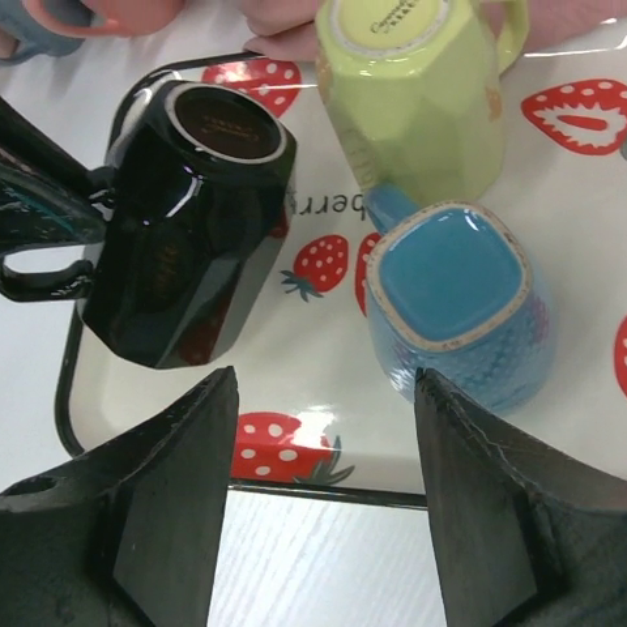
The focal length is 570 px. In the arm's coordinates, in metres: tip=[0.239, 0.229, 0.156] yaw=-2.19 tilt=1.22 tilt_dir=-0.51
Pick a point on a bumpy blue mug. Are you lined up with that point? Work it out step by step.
Bumpy blue mug: pixel (452, 294)
Going straight down, the gripper lands at: (410, 434)
Gap right in the picture ≈ 0.032 m
Gap up in the picture ≈ 0.034 m
Picture right, in the arm's axes = (cos(yaw), sin(yaw)) = (cos(-2.19), sin(-2.19)) = (-0.580, -0.814)
Picture up, in the arm's axes = (-sin(yaw), cos(yaw)) = (0.814, -0.580)
Move = gap right × picture right + gap up × picture up = 0.032 × (-0.580, -0.814) + 0.034 × (0.814, -0.580) = (0.009, -0.046) m
Target = tip + move = (0.239, 0.229) + (0.009, -0.046) = (0.248, 0.183) m
Distance to move = √(0.009² + (-0.046)²) = 0.047 m
Lined up (within 0.02 m)? 0.047 ≥ 0.02, so no
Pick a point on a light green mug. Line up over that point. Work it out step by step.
Light green mug: pixel (406, 105)
Going straight down, the gripper lands at: (410, 434)
Gap right in the picture ≈ 0.020 m
Gap up in the picture ≈ 0.116 m
Picture right, in the arm's axes = (cos(yaw), sin(yaw)) = (cos(-2.19), sin(-2.19)) = (-0.580, -0.814)
Picture up, in the arm's axes = (-sin(yaw), cos(yaw)) = (0.814, -0.580)
Move = gap right × picture right + gap up × picture up = 0.020 × (-0.580, -0.814) + 0.116 × (0.814, -0.580) = (0.083, -0.084) m
Target = tip + move = (0.239, 0.229) + (0.083, -0.084) = (0.322, 0.145) m
Distance to move = √(0.083² + (-0.084)²) = 0.118 m
Already lined up (within 0.02 m)? 0.118 ≥ 0.02, so no
